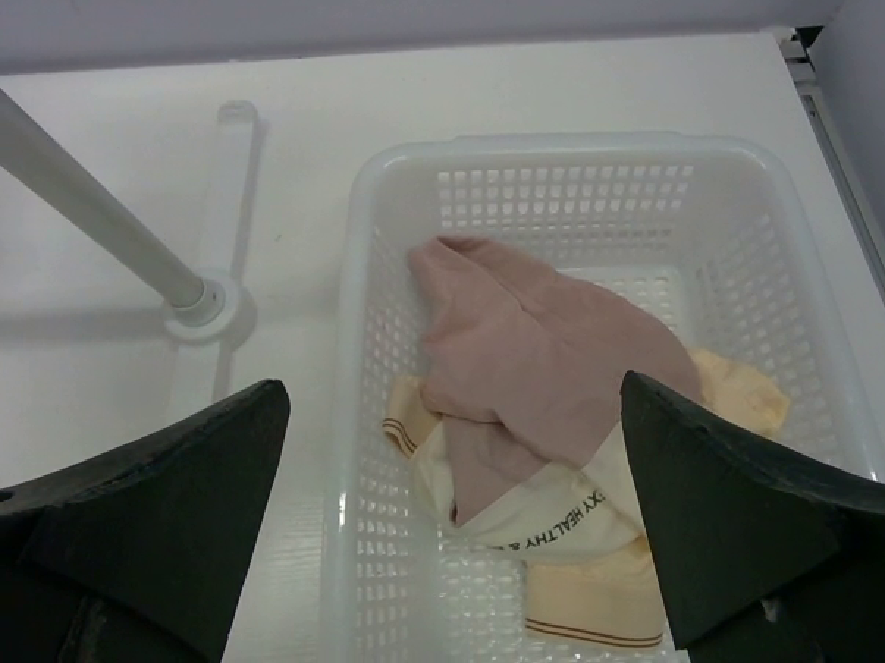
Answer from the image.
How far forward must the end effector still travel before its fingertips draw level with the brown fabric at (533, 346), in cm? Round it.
Still 14 centimetres.

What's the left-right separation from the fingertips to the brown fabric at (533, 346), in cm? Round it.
It comes to 4 centimetres to the right.

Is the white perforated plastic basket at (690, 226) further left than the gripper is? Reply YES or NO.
NO.

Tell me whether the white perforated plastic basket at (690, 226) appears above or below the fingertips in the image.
In the image, the white perforated plastic basket at (690, 226) is above the fingertips.

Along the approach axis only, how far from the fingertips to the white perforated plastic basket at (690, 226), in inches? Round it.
Roughly 9 inches ahead of the tips.

